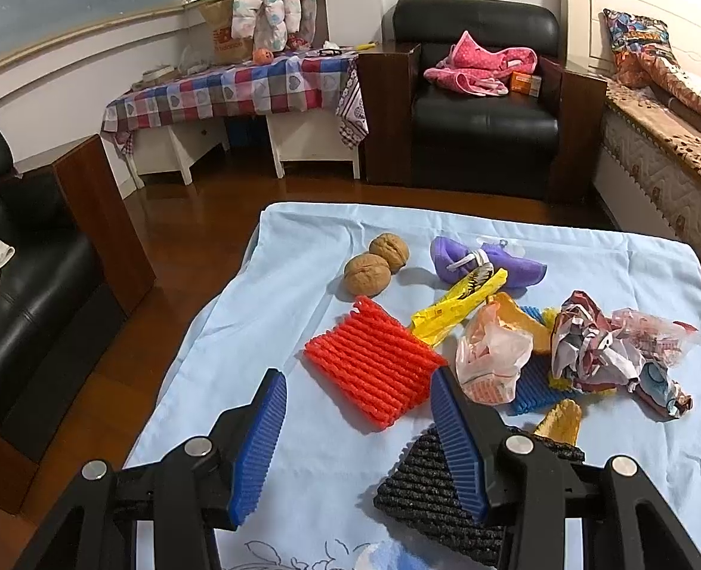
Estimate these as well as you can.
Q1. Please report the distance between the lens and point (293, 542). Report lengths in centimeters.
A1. 17 centimeters

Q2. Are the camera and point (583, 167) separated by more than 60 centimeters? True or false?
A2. True

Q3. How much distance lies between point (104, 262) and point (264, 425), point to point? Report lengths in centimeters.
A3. 103 centimeters

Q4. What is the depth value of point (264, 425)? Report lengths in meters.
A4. 0.09 meters

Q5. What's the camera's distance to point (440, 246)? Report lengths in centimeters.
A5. 30 centimeters

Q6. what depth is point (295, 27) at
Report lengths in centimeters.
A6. 137 centimeters

